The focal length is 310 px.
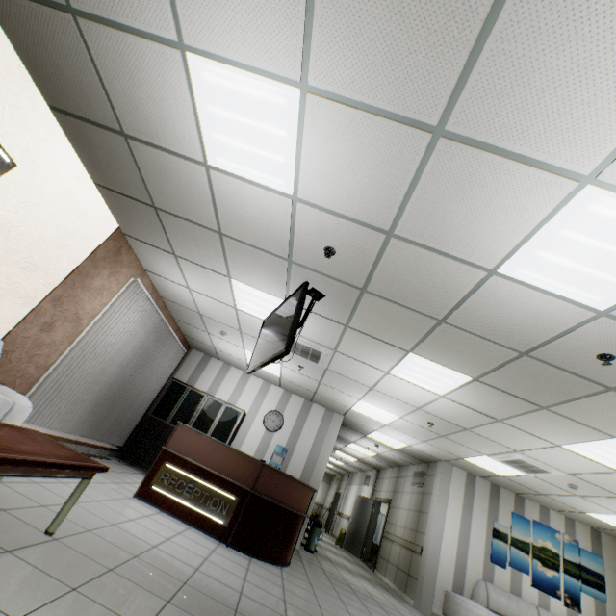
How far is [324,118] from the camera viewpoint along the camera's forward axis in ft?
7.65

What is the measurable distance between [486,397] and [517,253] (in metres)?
3.00

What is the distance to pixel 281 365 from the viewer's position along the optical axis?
7445 mm

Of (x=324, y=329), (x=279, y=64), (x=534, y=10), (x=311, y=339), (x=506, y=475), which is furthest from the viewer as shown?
(x=506, y=475)

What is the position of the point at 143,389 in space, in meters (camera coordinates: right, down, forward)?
(-3.99, 1.98, 7.48)

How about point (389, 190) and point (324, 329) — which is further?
point (324, 329)

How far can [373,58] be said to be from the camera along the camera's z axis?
1918mm

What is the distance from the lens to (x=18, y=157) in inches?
132

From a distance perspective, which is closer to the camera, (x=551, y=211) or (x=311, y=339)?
(x=551, y=211)

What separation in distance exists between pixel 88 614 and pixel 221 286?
4.12 m

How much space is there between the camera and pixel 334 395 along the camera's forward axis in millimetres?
7652

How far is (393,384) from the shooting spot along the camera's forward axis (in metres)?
5.75

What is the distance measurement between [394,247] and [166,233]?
3377mm

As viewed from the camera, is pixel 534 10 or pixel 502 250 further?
pixel 502 250

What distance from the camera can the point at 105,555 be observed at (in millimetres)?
2496

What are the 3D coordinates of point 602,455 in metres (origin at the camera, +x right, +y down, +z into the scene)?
(4.60, 2.31, 4.82)

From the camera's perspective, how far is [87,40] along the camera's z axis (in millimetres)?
2586

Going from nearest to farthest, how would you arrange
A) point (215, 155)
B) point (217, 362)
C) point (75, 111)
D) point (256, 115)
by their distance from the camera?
point (256, 115), point (215, 155), point (75, 111), point (217, 362)

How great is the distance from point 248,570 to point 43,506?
2496mm

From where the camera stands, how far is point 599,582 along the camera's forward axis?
7539 millimetres

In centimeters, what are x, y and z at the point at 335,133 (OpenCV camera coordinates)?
(21, -135, 239)

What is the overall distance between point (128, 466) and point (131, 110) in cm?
753

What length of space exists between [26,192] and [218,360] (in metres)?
6.51
